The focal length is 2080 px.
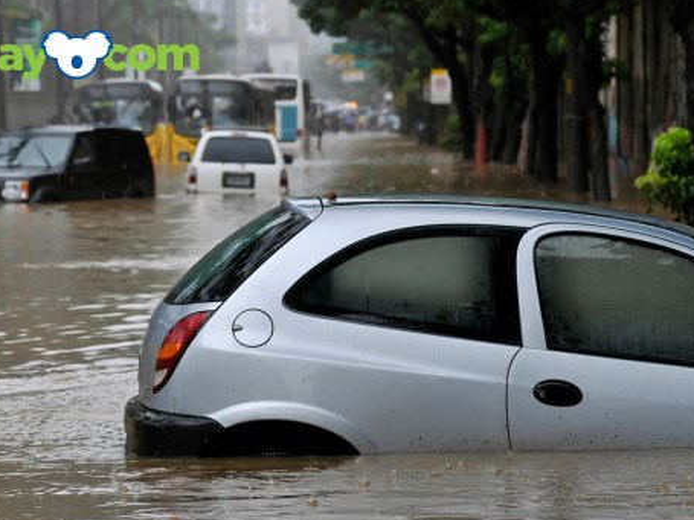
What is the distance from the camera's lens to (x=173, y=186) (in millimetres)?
44659

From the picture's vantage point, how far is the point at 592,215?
8.12m

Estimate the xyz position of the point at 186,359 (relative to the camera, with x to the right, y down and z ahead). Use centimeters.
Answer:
(-61, 38, 796)

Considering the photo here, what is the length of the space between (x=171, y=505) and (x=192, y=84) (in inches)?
2233

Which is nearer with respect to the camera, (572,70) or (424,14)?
(572,70)

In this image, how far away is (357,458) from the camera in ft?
26.0

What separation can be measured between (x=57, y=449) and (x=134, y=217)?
22.6m

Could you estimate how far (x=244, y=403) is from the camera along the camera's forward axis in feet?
25.8

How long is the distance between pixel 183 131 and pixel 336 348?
56.9 meters

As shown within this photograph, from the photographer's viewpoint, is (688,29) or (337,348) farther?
(688,29)

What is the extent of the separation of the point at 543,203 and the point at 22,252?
658 inches

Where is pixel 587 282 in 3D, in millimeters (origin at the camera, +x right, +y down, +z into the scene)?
(918, 87, 7942)

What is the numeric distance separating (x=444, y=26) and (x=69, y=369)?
4347 cm

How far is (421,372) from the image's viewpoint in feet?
25.7

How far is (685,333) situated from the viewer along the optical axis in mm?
8051

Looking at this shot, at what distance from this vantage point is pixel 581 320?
7.94 metres

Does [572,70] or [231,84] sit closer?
[572,70]

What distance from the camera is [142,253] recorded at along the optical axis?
80.7 ft

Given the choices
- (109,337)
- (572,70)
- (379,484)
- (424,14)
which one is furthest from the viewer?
(424,14)

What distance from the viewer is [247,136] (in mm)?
37795

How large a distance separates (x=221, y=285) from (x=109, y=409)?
11.9ft

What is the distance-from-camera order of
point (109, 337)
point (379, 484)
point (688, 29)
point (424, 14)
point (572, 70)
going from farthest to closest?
point (424, 14) → point (572, 70) → point (688, 29) → point (109, 337) → point (379, 484)

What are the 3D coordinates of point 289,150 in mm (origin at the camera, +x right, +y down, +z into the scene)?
(-2148, -4069, 77056)
